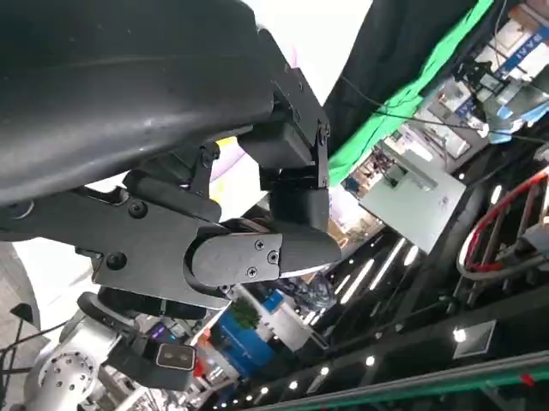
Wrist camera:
**Question:** How much distance separates the camera from pixel <525, 247> in feet?
**Answer:** 10.2 feet.

**Question:** Give me the direct distance from pixel <407, 38> to pixel <525, 247>. Answer in feet.
**Answer:** 10.5 feet.

**Question:** how far away is pixel <390, 348> from the camera in this shot
Answer in feet.
**Answer:** 11.2 feet.

